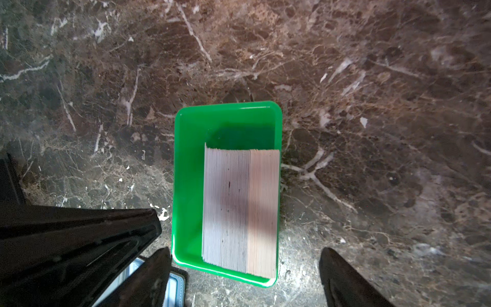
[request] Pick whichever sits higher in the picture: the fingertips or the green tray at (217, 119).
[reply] the green tray at (217, 119)
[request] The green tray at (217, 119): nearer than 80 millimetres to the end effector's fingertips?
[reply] no
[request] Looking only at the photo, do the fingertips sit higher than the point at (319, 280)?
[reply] yes
